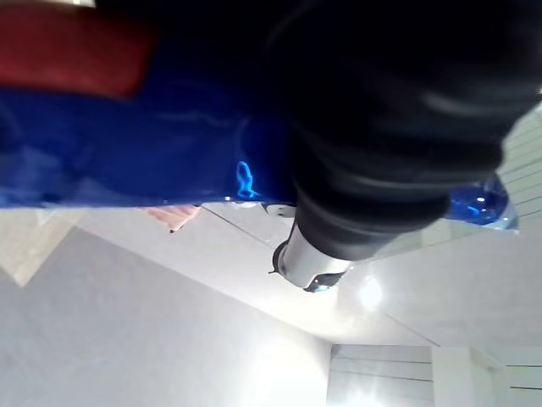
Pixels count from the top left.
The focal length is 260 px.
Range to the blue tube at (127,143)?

6.1 centimetres.

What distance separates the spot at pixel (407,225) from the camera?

6.8 centimetres.

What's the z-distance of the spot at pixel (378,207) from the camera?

6.4 centimetres.

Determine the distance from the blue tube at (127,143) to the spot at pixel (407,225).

7.3 centimetres.

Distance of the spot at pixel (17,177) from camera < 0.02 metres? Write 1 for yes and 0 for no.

0

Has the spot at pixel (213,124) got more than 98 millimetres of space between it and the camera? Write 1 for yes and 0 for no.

0

